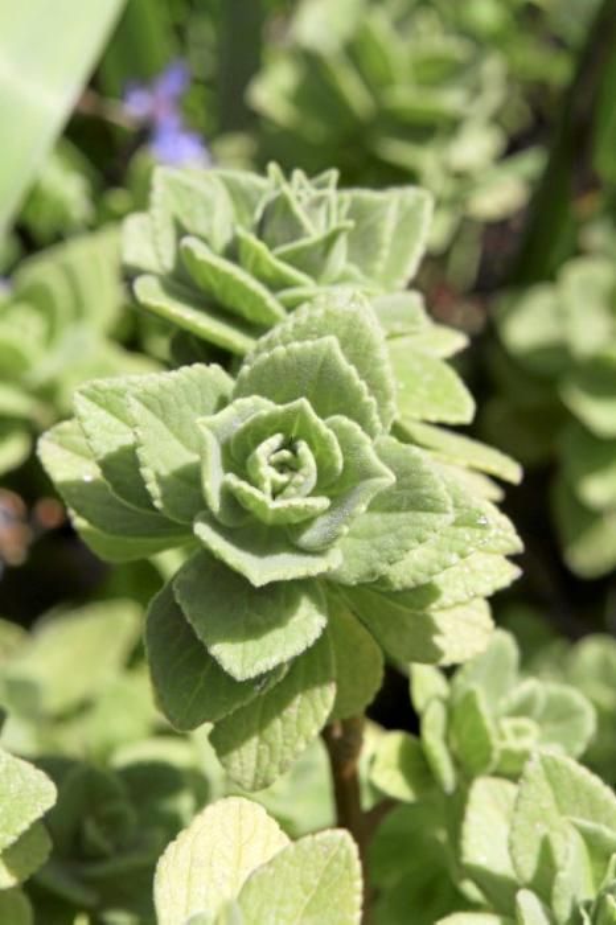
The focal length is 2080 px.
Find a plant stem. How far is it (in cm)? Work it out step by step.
Location: (349, 785)
Edge pixels: (341, 722), (365, 923)
Size in the image = √((365 - 341)² + (923 - 722)²) = 202 px
Real size ≈ 4.1 cm
Distance = focal length × real size / size in the image = 2080 × 4.1 / 202 = 42.2 cm
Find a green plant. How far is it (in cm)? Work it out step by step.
Location: (255, 874)
Edge pixels: (157, 866), (358, 879)
Size in the image = √((358 - 157)² + (879 - 866)²) = 201 px
Real size ≈ 3.4 cm
Distance = focal length × real size / size in the image = 2080 × 3.4 / 201 = 35.2 cm
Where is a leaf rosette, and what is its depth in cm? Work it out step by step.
Location: (282, 533)
Edge pixels: (179, 370), (377, 687)
Size in the image = √((377 - 179)² + (687 - 370)²) = 374 px
Real size ≈ 6.7 cm
Distance = focal length × real size / size in the image = 2080 × 6.7 / 374 = 37.3 cm
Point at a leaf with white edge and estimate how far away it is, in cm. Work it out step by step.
Location: (278, 720)
Edge pixels: (230, 777), (332, 650)
Size in the image = √((332 - 230)² + (777 - 650)²) = 163 px
Real size ≈ 3.0 cm
Distance = focal length × real size / size in the image = 2080 × 3.0 / 163 = 38.3 cm
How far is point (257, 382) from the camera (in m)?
0.376
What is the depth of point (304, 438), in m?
0.374
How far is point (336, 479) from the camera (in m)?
0.374
